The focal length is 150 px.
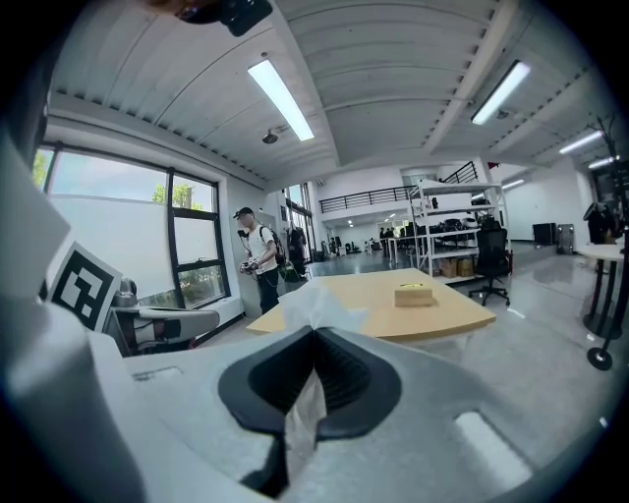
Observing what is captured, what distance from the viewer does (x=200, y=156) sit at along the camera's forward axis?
161.6 centimetres

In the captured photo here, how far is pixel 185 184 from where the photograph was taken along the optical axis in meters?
1.736

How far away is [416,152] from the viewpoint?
2368 mm

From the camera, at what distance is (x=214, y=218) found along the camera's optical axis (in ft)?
7.282

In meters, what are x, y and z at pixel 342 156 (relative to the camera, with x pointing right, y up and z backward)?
(0.517, 1.906, -2.663)

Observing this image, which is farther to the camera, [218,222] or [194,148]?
[218,222]

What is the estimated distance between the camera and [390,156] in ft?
8.279

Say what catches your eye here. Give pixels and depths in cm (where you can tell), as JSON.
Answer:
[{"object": "box", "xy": [414, 294], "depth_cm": 52.8}, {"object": "tissue", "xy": [319, 305]}]

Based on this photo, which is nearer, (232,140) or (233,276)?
(232,140)

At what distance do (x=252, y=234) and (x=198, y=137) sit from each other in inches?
64.16

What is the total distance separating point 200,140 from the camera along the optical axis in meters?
1.488

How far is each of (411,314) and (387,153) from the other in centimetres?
320.3

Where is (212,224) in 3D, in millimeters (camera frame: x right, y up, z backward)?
(-1776, 463, -2217)

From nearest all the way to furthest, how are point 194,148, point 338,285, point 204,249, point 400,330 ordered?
point 400,330 → point 338,285 → point 194,148 → point 204,249

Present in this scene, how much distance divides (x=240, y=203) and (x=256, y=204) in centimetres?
47.8

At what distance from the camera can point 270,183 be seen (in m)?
3.210

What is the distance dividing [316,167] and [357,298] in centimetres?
289.9

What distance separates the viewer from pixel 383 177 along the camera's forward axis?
4.492m
